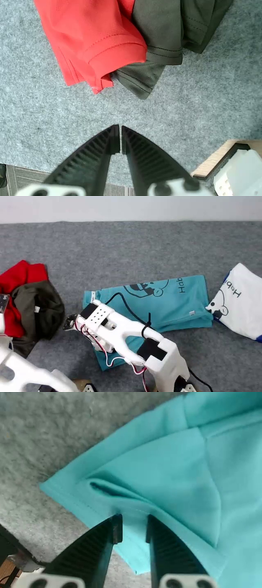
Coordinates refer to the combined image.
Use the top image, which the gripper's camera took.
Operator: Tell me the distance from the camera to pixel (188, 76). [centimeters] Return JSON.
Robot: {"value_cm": 21.3}
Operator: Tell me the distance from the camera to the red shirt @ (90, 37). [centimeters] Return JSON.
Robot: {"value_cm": 14.8}
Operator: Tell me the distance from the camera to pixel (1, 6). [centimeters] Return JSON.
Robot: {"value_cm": 25.9}
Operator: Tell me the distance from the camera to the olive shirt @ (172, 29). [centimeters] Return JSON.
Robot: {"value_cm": 15.9}
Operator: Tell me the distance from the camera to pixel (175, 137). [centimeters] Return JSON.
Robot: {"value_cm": 23.3}
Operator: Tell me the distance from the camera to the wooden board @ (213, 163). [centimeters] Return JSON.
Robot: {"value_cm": 23.4}
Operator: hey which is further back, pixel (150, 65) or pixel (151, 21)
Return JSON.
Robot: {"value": "pixel (150, 65)"}
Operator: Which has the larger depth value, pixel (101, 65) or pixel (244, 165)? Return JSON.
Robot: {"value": "pixel (244, 165)"}
